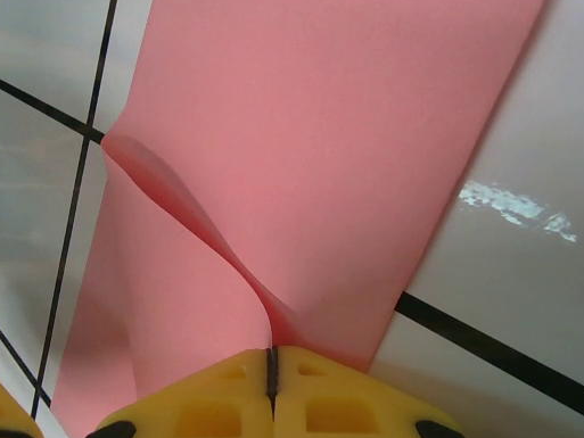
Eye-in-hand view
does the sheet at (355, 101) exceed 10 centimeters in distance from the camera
no
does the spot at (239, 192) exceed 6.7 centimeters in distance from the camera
yes
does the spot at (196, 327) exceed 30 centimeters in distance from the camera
no
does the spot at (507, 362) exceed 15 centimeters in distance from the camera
no
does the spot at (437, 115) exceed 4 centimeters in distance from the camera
yes
